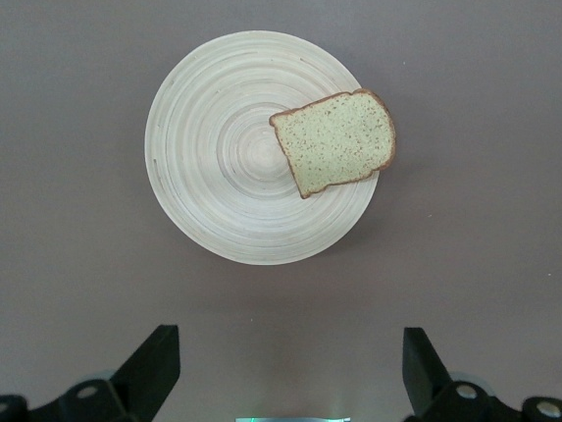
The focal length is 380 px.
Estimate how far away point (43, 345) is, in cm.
59.5
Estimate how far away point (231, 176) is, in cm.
52.0
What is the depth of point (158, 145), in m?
0.485
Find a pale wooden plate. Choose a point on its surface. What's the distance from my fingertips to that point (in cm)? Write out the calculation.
Where the fingertips would meet: pixel (293, 334), depth ≈ 16.4 cm
Pale wooden plate: pixel (216, 157), depth ≈ 51.1 cm
Ahead = object depth - fingertip depth = 51.1 - 16.4 = 34.7 cm
Right of the fingertips ≈ -12.5 cm
Down from the fingertips ≈ -10.7 cm
Straight-line distance = sqrt(ahead^2 + right^2 + down^2) = sqrt(34.7^2 + (-12.5)^2 + (-10.7)^2) = 38.4 cm
